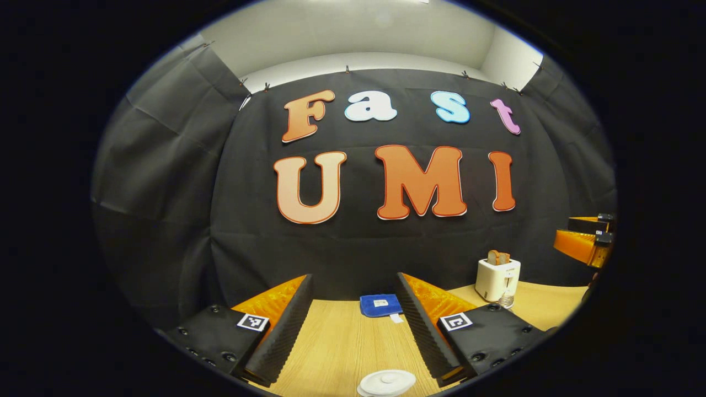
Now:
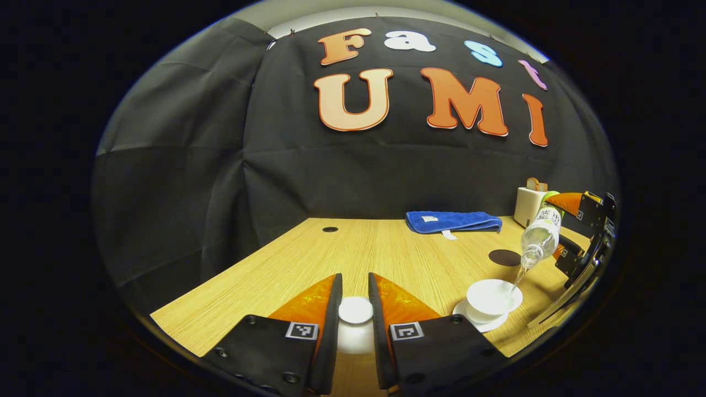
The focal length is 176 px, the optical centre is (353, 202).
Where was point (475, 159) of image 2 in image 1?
[430, 242]
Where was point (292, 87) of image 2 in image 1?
[255, 166]
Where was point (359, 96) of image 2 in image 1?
[314, 185]
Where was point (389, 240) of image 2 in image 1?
[335, 326]
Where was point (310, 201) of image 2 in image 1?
[272, 282]
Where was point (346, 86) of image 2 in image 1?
[302, 173]
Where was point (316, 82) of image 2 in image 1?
[276, 165]
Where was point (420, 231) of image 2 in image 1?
[369, 315]
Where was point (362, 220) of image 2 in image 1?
[317, 303]
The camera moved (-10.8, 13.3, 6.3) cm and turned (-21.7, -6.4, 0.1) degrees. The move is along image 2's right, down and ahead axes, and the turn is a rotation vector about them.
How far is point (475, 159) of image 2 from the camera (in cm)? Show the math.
Match in image 1: (430, 242)
Lens distortion: too large to triangulate
Depth by eye ≈ 55.7 cm
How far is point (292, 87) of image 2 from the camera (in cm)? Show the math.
Match in image 1: (255, 166)
Lens distortion: too large to triangulate
Depth by eye ≈ 57.6 cm
